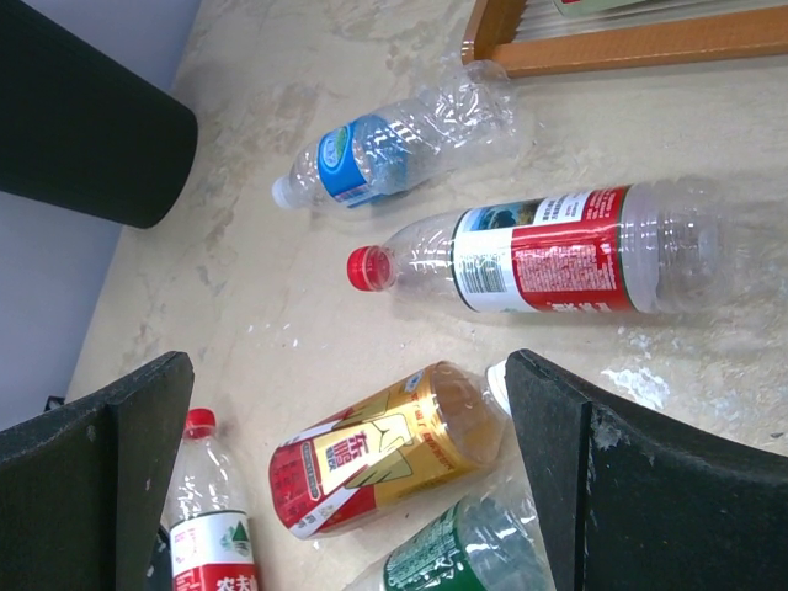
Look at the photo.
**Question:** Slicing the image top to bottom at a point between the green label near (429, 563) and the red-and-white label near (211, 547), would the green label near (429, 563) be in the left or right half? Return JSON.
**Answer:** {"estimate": "right"}

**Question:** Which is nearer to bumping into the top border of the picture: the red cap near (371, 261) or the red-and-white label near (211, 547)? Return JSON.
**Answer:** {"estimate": "the red cap"}

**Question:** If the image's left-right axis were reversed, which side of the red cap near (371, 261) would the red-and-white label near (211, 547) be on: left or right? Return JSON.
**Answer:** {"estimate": "right"}

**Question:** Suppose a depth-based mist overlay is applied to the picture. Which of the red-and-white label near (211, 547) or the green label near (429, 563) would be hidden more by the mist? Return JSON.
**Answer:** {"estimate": "the red-and-white label"}

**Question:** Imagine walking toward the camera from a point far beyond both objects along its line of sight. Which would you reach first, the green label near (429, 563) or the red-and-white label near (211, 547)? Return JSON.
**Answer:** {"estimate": "the red-and-white label"}

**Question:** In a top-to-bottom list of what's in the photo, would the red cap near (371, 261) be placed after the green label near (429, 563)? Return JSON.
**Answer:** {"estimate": "no"}

